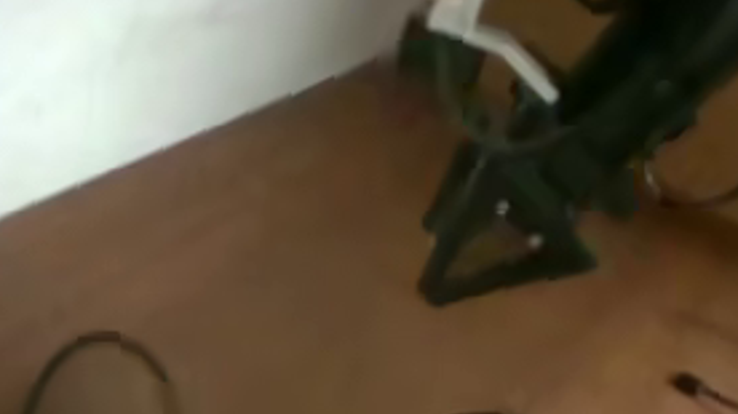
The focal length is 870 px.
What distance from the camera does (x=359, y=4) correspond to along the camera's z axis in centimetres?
101.5

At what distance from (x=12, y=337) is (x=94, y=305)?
0.219ft

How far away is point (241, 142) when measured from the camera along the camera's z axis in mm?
881

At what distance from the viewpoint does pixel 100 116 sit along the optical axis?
0.72m

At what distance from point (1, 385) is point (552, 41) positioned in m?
0.79

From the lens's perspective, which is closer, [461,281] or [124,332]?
[461,281]

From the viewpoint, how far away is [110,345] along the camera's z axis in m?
0.61

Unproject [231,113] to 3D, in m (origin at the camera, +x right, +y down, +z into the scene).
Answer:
(-0.145, -0.098, 0.898)

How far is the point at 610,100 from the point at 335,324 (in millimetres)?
355

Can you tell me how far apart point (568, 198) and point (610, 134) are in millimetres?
41

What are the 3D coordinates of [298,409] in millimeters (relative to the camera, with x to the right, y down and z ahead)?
(-51, 143, 617)

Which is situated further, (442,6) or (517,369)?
(517,369)

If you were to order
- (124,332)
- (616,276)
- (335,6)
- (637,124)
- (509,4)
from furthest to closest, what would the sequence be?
1. (509,4)
2. (335,6)
3. (616,276)
4. (124,332)
5. (637,124)

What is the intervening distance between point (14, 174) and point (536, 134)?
44.6 cm

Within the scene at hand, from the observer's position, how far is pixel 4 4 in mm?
569

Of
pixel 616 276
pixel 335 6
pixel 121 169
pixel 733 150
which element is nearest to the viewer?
pixel 121 169

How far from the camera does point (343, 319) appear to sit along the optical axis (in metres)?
0.71

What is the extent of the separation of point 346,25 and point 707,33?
669mm

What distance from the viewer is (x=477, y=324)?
29.65 inches

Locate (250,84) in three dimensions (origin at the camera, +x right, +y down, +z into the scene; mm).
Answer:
(-126, -129, 903)

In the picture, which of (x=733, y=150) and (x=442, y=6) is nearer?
(x=442, y=6)

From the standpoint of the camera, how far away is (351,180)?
2.900ft

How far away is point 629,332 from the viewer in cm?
81.1
